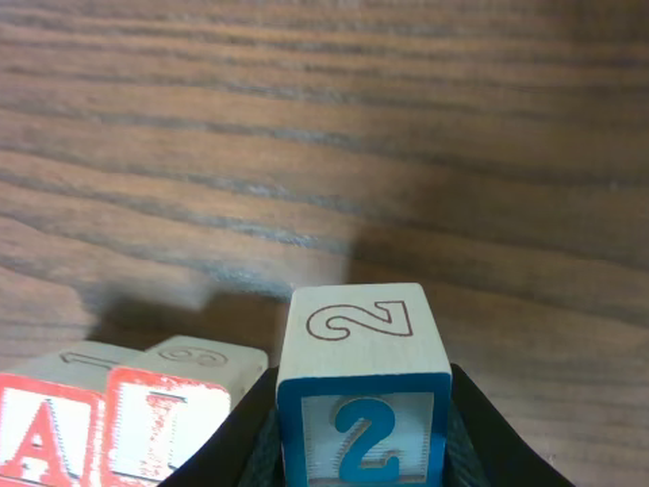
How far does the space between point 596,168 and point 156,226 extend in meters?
0.13

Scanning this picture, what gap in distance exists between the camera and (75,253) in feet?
0.46

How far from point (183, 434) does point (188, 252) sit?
0.05m

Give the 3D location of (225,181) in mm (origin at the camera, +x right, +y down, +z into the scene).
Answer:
(-29, -18, 131)

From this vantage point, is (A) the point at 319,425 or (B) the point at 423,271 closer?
(A) the point at 319,425

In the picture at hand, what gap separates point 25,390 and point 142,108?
0.08 meters

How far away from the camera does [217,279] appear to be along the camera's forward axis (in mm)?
133

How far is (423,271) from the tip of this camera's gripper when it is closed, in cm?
4.4

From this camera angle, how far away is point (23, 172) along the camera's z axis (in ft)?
0.47

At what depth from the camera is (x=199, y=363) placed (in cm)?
11.6

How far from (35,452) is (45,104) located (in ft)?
0.32

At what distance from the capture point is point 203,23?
0.428ft

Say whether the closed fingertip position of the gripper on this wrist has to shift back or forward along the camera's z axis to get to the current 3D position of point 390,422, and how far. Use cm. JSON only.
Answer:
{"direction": "back", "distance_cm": 1.8}

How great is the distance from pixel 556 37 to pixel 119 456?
155mm

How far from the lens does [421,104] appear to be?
0.396ft

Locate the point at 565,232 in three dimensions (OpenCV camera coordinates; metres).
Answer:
(0.066, -0.003, 0.115)

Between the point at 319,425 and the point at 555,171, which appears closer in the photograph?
the point at 319,425

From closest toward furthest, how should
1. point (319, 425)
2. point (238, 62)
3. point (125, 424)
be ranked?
point (319, 425)
point (125, 424)
point (238, 62)

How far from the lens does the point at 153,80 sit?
13.4cm

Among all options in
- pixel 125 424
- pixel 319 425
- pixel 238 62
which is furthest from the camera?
pixel 238 62

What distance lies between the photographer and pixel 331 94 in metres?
0.12

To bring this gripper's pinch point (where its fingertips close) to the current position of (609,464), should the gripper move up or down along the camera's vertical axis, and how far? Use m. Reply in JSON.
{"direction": "down", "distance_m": 0.027}

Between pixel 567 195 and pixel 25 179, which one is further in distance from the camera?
pixel 25 179

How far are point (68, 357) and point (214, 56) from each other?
95 millimetres

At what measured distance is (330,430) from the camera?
0.253ft

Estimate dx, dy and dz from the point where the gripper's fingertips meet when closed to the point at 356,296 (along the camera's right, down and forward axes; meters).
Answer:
(0.000, -0.023, 0.003)

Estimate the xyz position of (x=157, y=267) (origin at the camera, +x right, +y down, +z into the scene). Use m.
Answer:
(-0.050, 0.007, 0.136)
